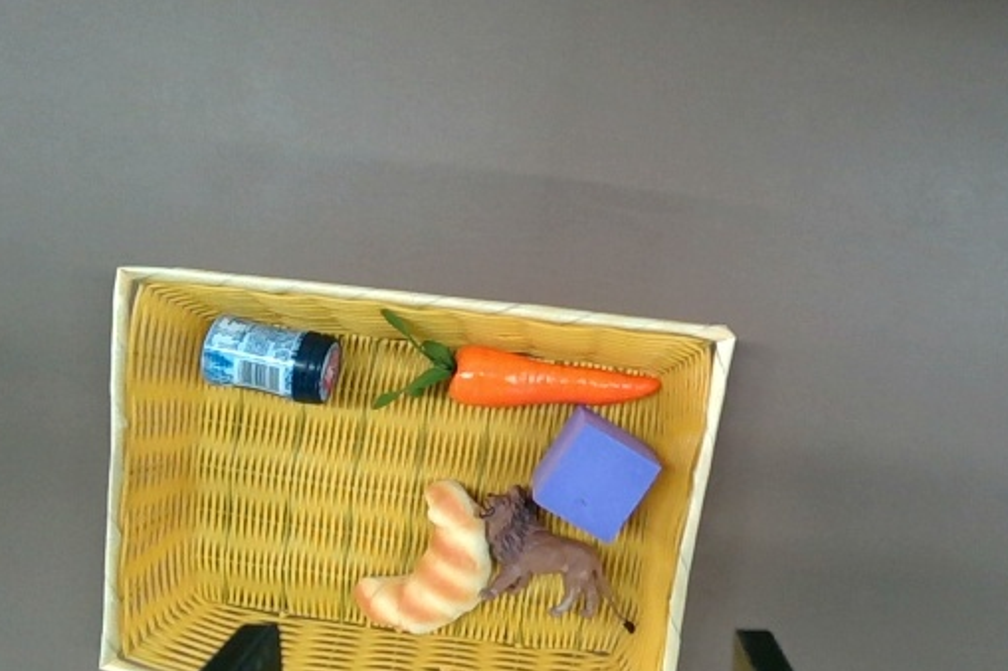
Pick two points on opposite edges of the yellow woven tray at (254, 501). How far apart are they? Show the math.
Physical size: about 38.2 cm
Opposite edges: (110, 479), (693, 542)
Apparent size = sqrt((693 - 110)^2 + (542 - 479)^2) = 586 px
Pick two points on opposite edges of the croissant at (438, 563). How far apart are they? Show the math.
Physical size: about 10.5 cm
Opposite edges: (393, 626), (479, 507)
Apparent size = sqrt((479 - 393)^2 + (626 - 507)^2) = 147 px
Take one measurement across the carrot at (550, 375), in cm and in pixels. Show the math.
Physical size: about 15.5 cm
Opposite edges: (433, 363), (657, 387)
Apparent size = sqrt((657 - 433)^2 + (387 - 363)^2) = 225 px
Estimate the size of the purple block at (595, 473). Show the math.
Physical size: about 6.9 cm
Opposite edges: (565, 519), (624, 430)
Apparent size = sqrt((624 - 565)^2 + (519 - 430)^2) = 107 px
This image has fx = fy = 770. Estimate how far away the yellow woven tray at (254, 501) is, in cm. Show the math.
Distance from the camera = focal length * physical size / apparent size = 770 * 38.2 / 586 = 50.2 cm
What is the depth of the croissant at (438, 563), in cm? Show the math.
Distance from the camera = focal length * physical size / apparent size = 770 * 10.5 / 147 = 55.0 cm
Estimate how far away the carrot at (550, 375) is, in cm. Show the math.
Distance from the camera = focal length * physical size / apparent size = 770 * 15.5 / 225 = 53.0 cm
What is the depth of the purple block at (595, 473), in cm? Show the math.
Distance from the camera = focal length * physical size / apparent size = 770 * 6.9 / 107 = 49.7 cm
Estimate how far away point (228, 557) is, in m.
0.564
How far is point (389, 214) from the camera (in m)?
0.533
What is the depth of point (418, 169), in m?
0.529
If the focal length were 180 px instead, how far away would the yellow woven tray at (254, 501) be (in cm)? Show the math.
Distance from the camera = focal length * physical size / apparent size = 180 * 38.2 / 586 = 11.7 cm
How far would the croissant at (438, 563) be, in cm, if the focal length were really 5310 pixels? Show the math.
Distance from the camera = focal length * physical size / apparent size = 5310 * 10.5 / 147 = 379.3 cm
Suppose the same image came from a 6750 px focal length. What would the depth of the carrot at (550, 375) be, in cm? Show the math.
Distance from the camera = focal length * physical size / apparent size = 6750 * 15.5 / 225 = 465.0 cm
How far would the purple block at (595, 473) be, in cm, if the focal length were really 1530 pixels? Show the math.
Distance from the camera = focal length * physical size / apparent size = 1530 * 6.9 / 107 = 98.7 cm
